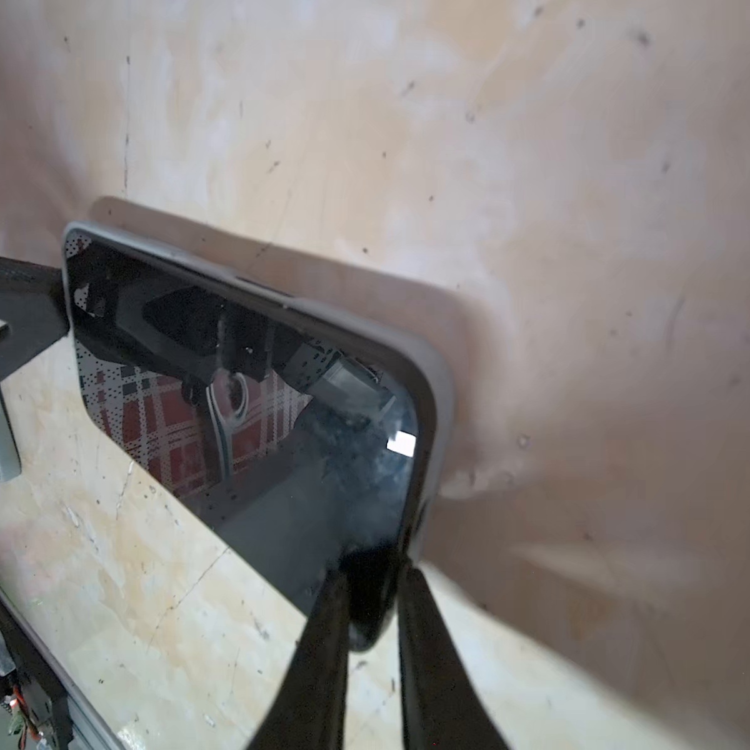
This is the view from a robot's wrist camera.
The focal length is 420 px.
Image up/down needed from the tool axis for the phone at x=275, y=404: up
approach-axis distance from the fingertips to the phone at x=275, y=404 (millimeters): 23
required lateral move for the phone at x=275, y=404: left
